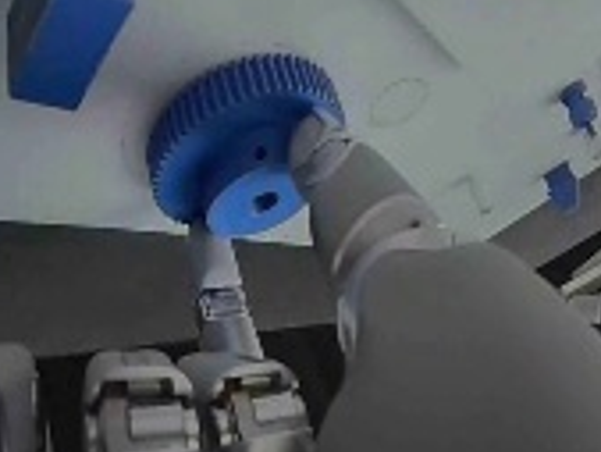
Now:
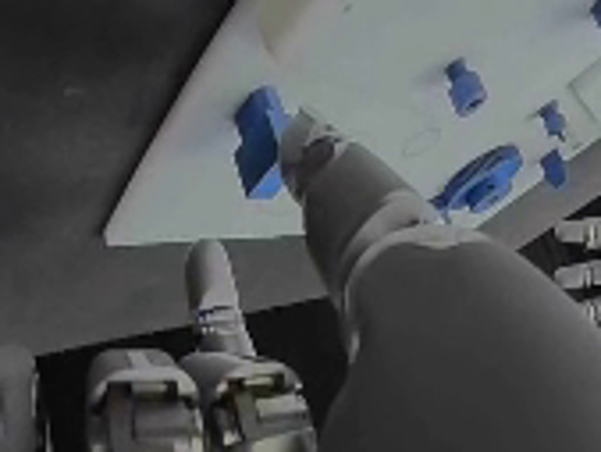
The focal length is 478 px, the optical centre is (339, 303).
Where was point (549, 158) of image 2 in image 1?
[557, 173]
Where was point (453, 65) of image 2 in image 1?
out of view
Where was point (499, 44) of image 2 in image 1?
out of view
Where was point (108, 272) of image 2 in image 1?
out of view
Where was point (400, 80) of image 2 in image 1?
out of view
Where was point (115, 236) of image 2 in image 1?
out of view
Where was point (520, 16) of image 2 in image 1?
out of view
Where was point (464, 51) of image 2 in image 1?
out of view
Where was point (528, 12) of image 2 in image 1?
out of view
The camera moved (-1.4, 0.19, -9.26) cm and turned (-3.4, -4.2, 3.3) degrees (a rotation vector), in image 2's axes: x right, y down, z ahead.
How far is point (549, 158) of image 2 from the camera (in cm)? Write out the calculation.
In image 1: (557, 173)
Lens distortion: too large to triangulate
Estimated depth ≈ 36.8 cm
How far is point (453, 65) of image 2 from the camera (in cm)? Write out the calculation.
In image 1: out of view, so can't triangulate
Estimated depth ≈ 16.3 cm
